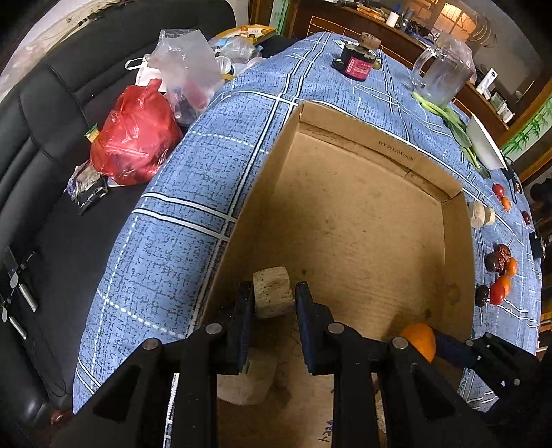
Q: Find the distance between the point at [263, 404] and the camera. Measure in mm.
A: approximately 104 millimetres
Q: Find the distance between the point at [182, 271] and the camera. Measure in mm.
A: approximately 126 millimetres
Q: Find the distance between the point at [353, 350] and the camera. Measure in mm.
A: approximately 63 millimetres
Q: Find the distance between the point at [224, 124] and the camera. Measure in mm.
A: approximately 175 millimetres
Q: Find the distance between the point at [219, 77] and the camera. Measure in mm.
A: approximately 512 millimetres
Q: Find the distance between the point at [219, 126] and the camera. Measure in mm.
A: approximately 173 millimetres
